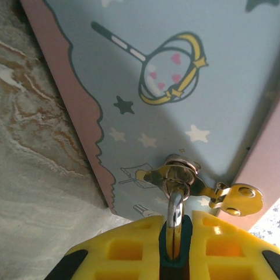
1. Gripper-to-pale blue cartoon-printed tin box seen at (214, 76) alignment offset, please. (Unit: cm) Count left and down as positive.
[-1.0, -6.2]
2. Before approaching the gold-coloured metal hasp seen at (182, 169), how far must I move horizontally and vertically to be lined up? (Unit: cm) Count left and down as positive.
[-0.4, -2.8]
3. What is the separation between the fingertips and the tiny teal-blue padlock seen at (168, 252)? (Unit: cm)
2.5
